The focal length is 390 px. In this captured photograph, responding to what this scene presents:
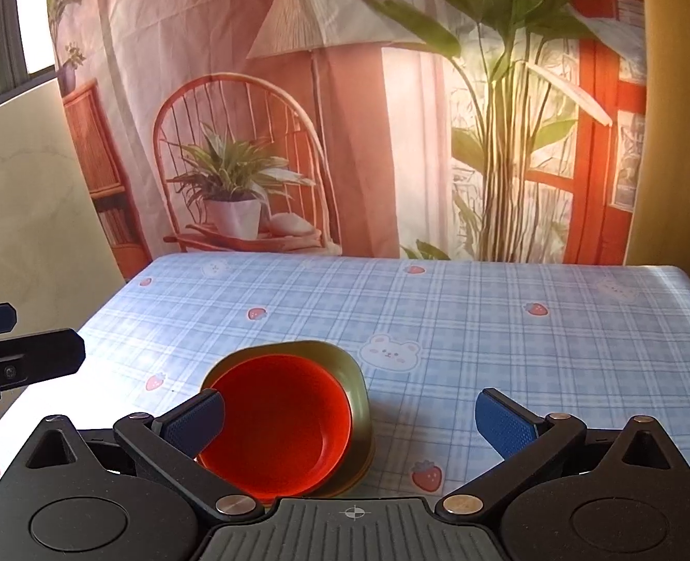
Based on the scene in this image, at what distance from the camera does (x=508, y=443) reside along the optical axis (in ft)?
0.334

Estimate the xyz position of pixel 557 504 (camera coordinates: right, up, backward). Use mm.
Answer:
(35, -37, -49)

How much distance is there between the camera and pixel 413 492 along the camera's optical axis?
0.272 meters

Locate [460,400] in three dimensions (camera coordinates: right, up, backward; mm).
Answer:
(108, -113, -341)

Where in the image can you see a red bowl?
[277,431]

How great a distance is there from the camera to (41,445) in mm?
63

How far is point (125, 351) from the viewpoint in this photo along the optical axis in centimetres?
47.2

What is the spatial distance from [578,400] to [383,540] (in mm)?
350

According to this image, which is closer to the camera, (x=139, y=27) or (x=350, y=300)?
(x=350, y=300)

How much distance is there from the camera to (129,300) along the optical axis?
582mm

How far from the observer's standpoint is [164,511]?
0.163 ft

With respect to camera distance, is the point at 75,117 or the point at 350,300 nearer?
the point at 350,300

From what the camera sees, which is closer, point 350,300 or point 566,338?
point 566,338

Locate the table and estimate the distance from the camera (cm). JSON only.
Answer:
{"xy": [471, 311], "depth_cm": 45.0}

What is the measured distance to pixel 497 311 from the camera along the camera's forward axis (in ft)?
1.441

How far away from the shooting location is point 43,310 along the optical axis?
0.932 m

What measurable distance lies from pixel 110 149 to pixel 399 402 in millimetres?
872

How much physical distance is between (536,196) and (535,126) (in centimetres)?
11.0

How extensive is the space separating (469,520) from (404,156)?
58.3 cm
